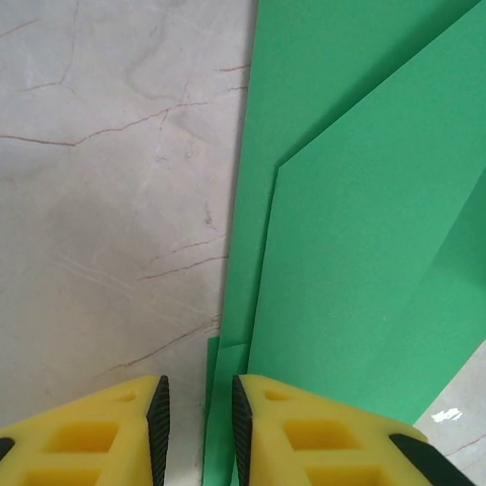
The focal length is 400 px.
What forward advance puts the fingertips level with the paper near column 365, row 233?
Answer: Looks like 1.7 centimetres.
how to center the jaws on the paper near column 365, row 233? left or right, up or down, how much
Answer: Adjust 3.9 centimetres right and 3.4 centimetres up.
